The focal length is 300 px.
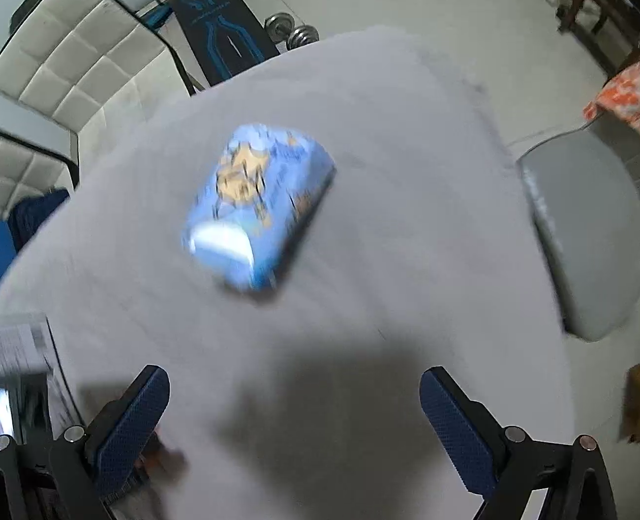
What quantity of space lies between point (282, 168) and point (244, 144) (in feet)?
0.121

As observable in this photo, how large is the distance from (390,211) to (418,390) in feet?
0.400

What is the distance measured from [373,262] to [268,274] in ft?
0.225

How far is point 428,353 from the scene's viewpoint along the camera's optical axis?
185mm

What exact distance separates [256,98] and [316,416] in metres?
0.250

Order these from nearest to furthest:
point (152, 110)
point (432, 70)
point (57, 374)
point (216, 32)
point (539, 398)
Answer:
point (539, 398) < point (432, 70) < point (57, 374) < point (152, 110) < point (216, 32)

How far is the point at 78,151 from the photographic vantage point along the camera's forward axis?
2.182 ft

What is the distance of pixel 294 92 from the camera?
214mm

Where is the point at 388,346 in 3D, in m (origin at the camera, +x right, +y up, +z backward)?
(0.046, -0.056, -0.191)

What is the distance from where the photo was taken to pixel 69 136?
657 mm

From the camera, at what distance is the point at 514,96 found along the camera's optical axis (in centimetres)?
86.2

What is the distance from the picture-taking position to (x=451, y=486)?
17.2 cm

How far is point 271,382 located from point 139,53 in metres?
0.900

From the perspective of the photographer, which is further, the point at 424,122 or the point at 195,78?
the point at 195,78

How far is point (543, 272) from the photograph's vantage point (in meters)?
0.179

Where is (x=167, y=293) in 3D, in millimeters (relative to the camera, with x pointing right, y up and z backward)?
(-123, -26, -221)

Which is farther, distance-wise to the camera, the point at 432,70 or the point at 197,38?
the point at 197,38

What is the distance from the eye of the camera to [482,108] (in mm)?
202

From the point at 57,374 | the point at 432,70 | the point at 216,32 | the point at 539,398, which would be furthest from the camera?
the point at 216,32

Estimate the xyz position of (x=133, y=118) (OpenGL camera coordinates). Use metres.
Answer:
(-0.480, 0.389, -0.629)

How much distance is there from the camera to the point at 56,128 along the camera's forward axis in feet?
1.977

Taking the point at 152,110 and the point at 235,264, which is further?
the point at 152,110

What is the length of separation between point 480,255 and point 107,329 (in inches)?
12.73
